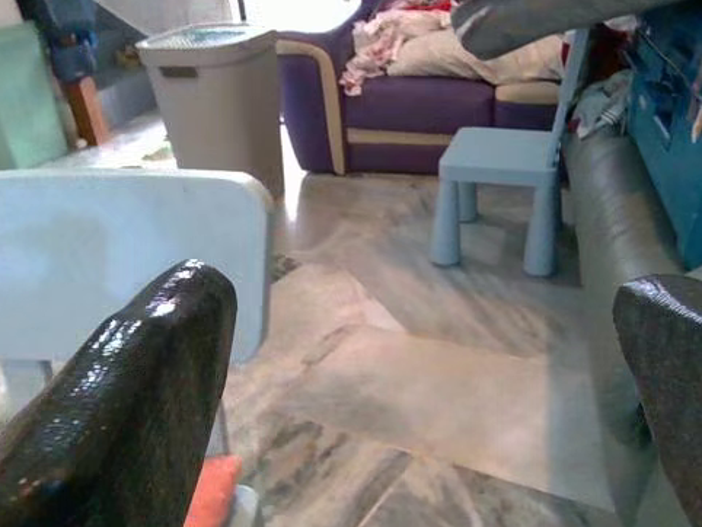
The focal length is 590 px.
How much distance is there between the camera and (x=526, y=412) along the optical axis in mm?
1133

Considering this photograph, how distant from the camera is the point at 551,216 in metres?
1.445

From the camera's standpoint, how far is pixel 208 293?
0.307ft

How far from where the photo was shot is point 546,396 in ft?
3.826

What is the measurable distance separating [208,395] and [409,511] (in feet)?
3.177

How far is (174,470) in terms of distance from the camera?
0.254 feet

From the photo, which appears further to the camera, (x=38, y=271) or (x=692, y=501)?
(x=38, y=271)

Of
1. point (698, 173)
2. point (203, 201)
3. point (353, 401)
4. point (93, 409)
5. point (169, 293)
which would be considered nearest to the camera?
point (93, 409)

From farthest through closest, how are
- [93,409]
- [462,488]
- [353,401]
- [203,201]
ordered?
[353,401] → [462,488] → [203,201] → [93,409]

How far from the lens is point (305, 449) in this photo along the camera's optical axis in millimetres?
1101

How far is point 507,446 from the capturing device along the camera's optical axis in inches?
42.08

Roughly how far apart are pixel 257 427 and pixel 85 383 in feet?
3.739

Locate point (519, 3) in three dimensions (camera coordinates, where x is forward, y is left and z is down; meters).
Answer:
(0.827, -0.239, -0.370)

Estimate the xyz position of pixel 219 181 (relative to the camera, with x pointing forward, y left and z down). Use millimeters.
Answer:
(535, 117, -74)

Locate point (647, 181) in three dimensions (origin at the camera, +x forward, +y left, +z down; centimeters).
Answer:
(92.1, -47.1, -13.1)

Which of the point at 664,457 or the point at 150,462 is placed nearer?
the point at 150,462

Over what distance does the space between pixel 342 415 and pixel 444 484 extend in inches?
9.68

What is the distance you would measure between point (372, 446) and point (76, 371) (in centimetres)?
107.5

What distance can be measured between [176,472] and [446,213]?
1.500 meters

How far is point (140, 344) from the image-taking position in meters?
0.073

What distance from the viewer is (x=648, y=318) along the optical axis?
89mm

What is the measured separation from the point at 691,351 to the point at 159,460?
0.227 feet

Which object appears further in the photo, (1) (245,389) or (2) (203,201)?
(1) (245,389)
